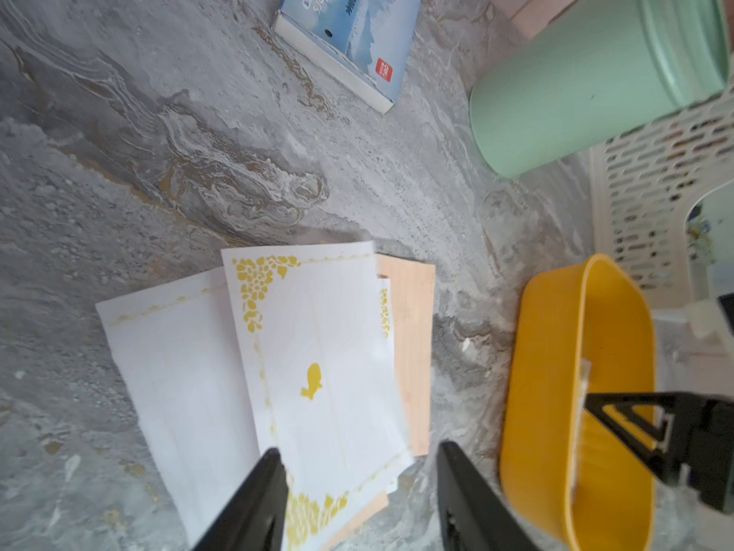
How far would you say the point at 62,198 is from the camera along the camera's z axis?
143 millimetres

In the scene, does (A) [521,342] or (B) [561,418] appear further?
(A) [521,342]

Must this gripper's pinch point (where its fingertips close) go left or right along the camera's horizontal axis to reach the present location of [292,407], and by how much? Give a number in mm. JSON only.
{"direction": "left", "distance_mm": 41}

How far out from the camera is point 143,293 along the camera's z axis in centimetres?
15.1

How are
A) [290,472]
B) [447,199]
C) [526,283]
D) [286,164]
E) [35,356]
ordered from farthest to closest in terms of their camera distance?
1. [526,283]
2. [447,199]
3. [286,164]
4. [290,472]
5. [35,356]

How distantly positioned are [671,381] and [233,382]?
2.279 feet

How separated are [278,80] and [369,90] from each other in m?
0.067

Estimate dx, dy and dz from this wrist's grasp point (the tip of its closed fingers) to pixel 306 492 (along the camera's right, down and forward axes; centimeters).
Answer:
(-3.3, 6.5, 8.0)

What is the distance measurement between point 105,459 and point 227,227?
0.120 m

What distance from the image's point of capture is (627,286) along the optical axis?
315 millimetres

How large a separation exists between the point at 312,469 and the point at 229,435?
5.1 cm

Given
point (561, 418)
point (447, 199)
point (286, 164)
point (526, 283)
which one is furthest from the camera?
point (526, 283)

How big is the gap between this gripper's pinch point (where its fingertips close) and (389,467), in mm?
138

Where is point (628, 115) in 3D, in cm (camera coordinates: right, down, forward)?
(19.6, -11.2, 23.8)

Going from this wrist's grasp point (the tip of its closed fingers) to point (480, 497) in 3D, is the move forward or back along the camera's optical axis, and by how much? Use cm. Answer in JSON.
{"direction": "back", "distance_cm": 2.4}

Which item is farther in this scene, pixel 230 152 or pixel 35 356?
pixel 230 152

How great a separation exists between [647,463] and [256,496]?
0.322 meters

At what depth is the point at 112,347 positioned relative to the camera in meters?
0.142

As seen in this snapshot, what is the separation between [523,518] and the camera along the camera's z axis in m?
0.256

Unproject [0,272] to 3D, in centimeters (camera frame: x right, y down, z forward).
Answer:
(-15.8, -0.1, 12.9)

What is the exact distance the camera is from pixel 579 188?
1.370 feet

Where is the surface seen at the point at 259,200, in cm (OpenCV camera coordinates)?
(-6.7, -4.4, 19.2)

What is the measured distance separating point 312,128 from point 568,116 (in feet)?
0.674

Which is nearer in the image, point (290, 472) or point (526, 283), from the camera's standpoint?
point (290, 472)

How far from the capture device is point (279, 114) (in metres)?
0.206

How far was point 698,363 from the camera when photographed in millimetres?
580

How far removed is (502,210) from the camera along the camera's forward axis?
0.323 metres
